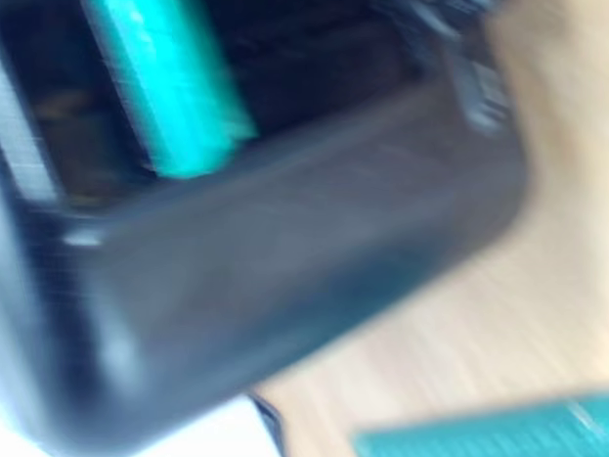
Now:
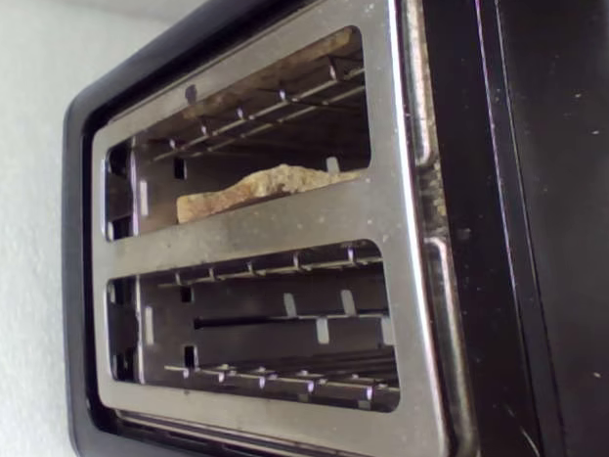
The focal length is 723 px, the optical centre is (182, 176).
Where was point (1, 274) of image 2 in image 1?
out of view
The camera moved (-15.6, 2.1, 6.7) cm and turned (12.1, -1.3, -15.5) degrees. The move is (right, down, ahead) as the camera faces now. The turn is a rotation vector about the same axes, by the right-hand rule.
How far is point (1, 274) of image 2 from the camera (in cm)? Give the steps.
Match in image 1: out of view, so can't triangulate
Depth by eye ≈ 43.9 cm
